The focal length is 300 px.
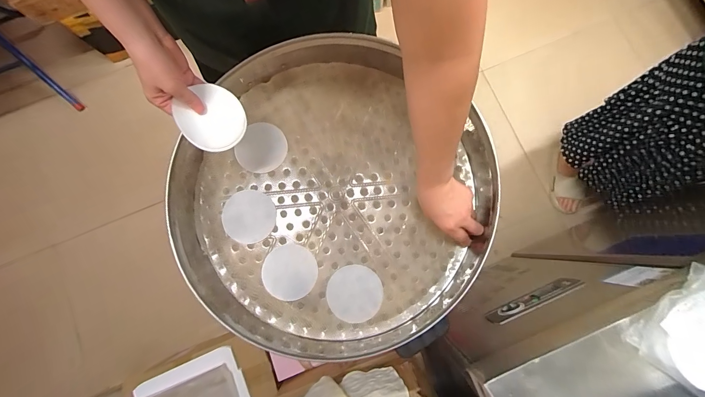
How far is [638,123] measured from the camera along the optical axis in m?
0.747

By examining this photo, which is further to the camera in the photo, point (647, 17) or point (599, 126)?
point (647, 17)

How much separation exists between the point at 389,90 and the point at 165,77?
0.372m

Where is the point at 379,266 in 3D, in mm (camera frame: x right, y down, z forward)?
(47, 118, 527)

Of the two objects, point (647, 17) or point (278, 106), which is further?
point (647, 17)

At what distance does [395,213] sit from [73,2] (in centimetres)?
133.9

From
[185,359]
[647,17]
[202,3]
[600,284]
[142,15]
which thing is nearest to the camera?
[142,15]

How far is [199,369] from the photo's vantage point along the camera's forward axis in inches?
30.76

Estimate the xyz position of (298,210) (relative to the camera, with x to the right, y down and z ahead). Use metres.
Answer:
(-0.099, 0.022, 0.554)

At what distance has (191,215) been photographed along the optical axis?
0.528 metres

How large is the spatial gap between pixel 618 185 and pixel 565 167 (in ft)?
0.791

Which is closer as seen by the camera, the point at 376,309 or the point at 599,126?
the point at 376,309

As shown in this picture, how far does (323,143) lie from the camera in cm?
56.7

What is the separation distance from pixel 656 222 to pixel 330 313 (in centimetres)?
94.5

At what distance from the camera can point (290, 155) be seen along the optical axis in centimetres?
56.7

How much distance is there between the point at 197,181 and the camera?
1.808 ft

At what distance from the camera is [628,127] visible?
30.37 inches

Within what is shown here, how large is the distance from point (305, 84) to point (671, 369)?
641 mm

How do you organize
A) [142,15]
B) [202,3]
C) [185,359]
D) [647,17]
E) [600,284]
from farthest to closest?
[647,17]
[185,359]
[600,284]
[202,3]
[142,15]

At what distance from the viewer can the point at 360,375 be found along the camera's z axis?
59.4 cm

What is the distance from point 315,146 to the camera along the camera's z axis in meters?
0.566

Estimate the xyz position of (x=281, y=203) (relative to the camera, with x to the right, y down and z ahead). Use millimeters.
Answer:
(-130, 9, 556)

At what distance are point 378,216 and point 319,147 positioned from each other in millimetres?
170
